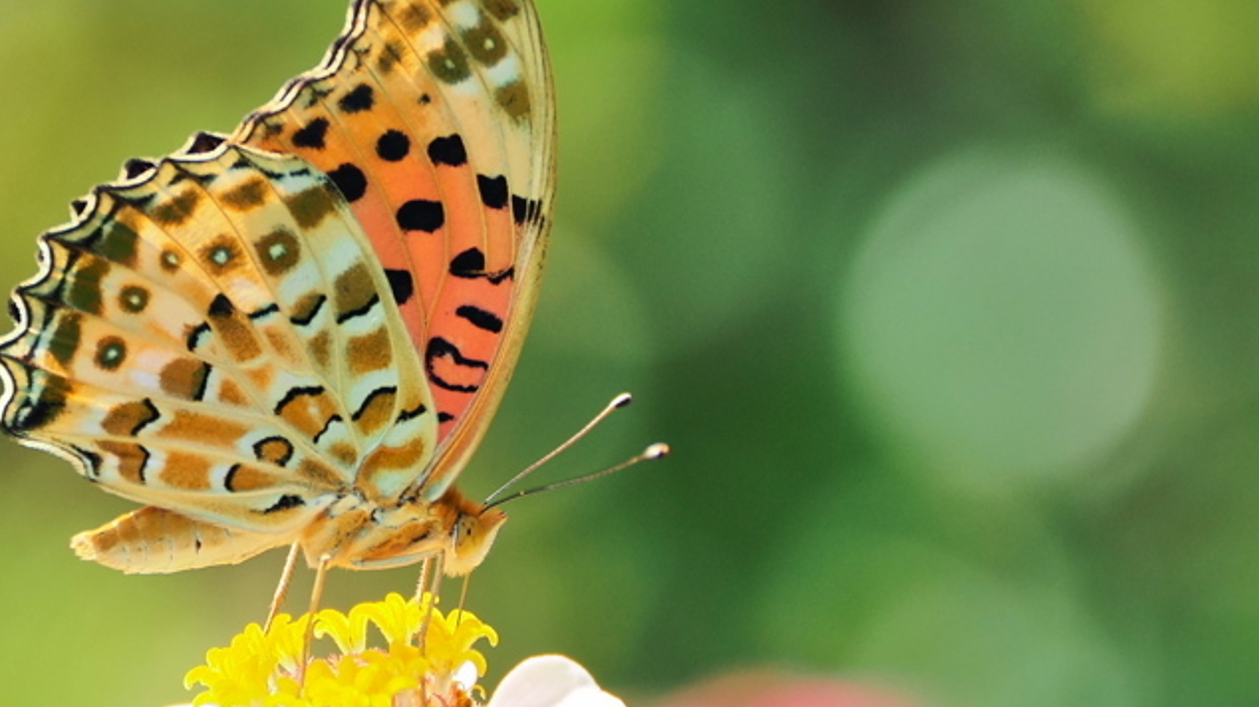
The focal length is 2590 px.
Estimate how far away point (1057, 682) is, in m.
0.250
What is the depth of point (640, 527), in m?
0.249
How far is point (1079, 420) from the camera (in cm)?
26.3
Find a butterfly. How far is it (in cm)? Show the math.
Pixel: (312, 296)
Opposite edges: (104, 559), (531, 2)
Size in pixels = √((531 − 104)² + (559 − 2)²) = 702 px
Actual size ≈ 4.7 cm
Distance from the camera = focal length × actual size / size in pixels = 2590 × 4.7 / 702 = 17.3 cm
